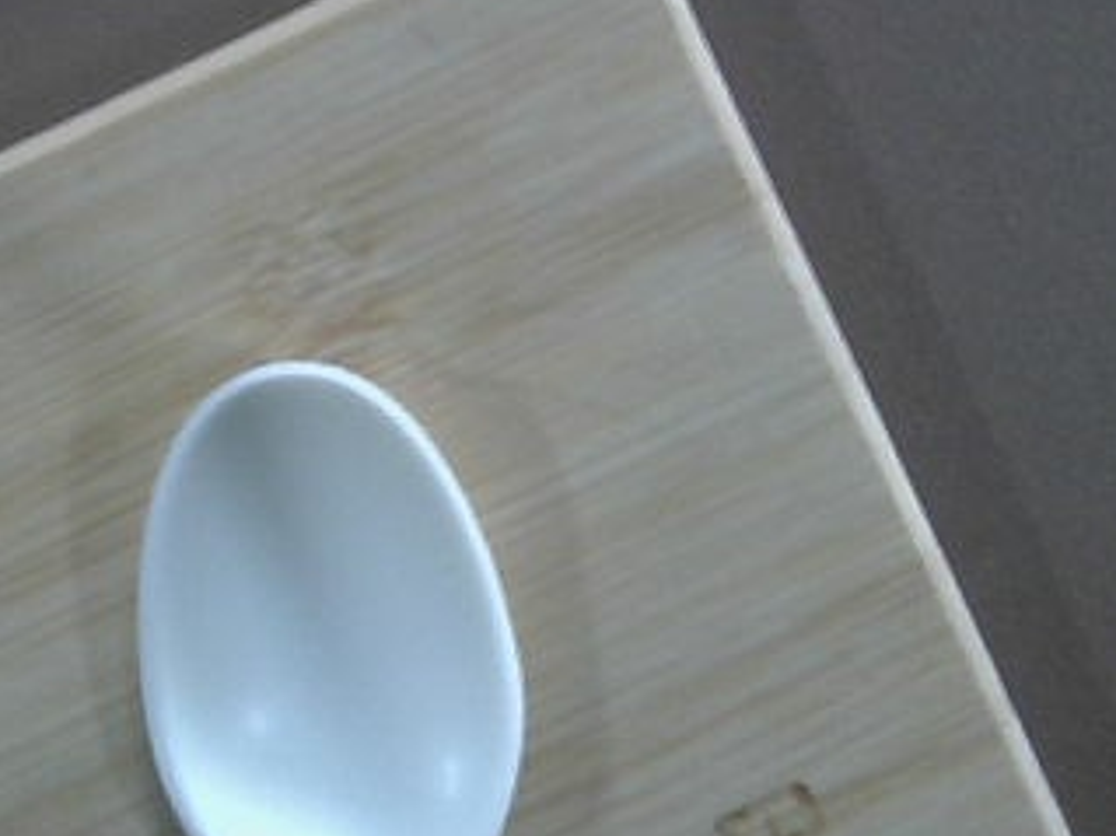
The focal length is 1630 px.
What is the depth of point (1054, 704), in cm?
17.3
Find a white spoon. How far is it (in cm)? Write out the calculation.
Position in the image: (334, 690)
Edge pixels: (152, 746), (519, 746)
Size in pixels = 519 - 152 = 367 px
True size ≈ 3.3 cm
Distance from the camera = focal length × true size / size in pixels = 1630 × 3.3 / 367 = 14.7 cm
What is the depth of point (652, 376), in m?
0.153
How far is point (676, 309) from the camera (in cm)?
15.2
